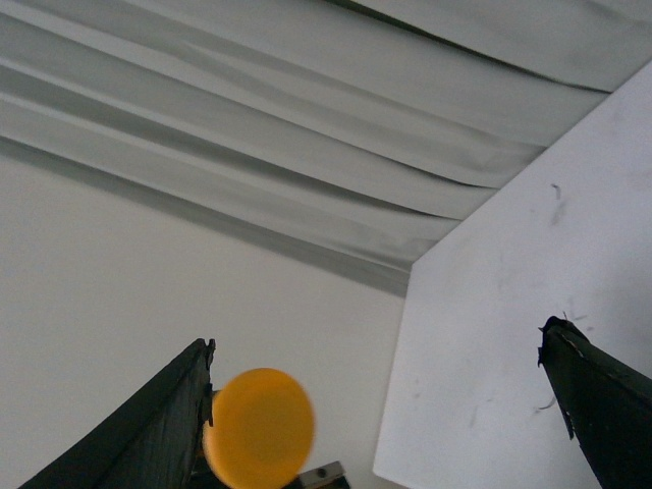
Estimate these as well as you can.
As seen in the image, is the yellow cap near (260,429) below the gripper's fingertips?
yes
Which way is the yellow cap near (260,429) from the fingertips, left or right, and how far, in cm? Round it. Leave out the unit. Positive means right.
-3
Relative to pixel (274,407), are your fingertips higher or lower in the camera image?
higher
